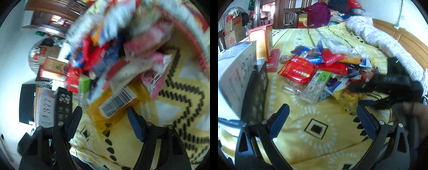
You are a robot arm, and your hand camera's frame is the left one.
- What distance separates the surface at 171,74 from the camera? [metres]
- 0.095 m.
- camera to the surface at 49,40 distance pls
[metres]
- 1.541 m.
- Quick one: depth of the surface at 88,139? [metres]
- 0.196 m.
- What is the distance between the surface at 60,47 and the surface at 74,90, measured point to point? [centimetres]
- 200.1 cm.
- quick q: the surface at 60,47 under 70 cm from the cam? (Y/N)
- N.
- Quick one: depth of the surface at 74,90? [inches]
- 10.7 in.
